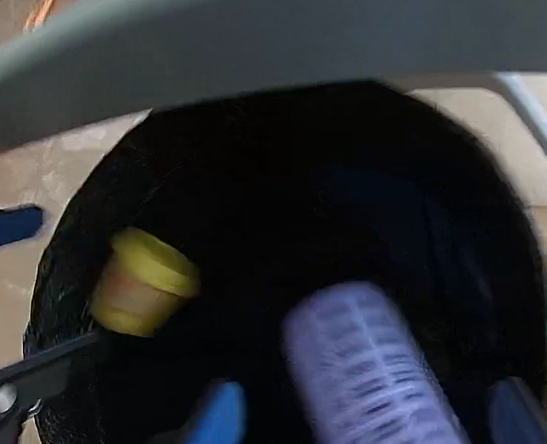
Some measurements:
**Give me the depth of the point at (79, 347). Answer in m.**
0.139m

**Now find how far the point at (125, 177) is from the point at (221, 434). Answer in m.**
0.135m

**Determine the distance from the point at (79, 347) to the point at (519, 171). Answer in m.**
0.834m

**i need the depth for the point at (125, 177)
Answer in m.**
0.201m

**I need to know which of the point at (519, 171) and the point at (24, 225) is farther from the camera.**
the point at (519, 171)

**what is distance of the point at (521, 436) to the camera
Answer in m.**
0.082m

